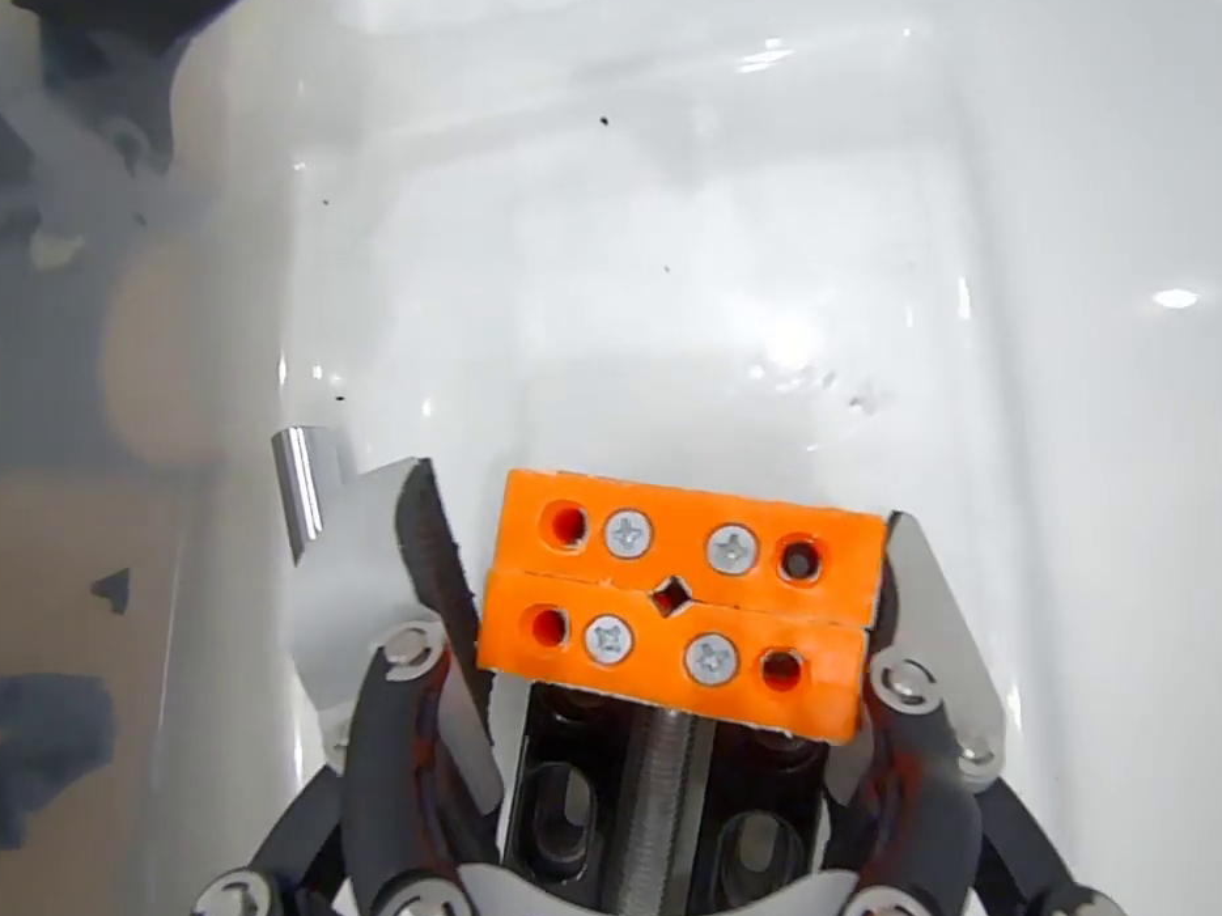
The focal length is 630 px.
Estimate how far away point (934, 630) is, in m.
0.093
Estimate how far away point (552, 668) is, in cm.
9.4
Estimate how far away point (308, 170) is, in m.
0.164
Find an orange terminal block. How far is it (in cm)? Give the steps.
Position in the image: (703, 603)
Edges: (494, 567), (866, 631)
Size in pixels = sqrt((866 - 494)**2 + (631 - 567)**2) = 377 px
Actual size ~ 5.6 cm
Distance from the camera = focal length * actual size / size in pixels = 630 * 5.6 / 377 = 9.4 cm
